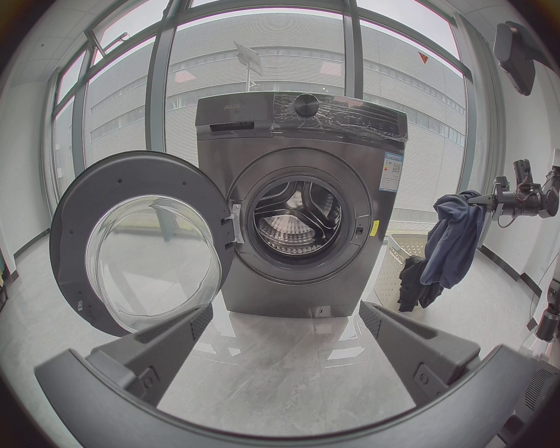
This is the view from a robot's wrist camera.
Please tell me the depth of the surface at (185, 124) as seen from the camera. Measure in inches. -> 38.8 in.
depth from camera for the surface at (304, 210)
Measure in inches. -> 29.0 in.
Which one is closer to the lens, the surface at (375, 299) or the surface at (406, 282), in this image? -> The surface at (406, 282).
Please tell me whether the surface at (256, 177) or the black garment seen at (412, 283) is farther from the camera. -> The black garment seen at (412, 283).
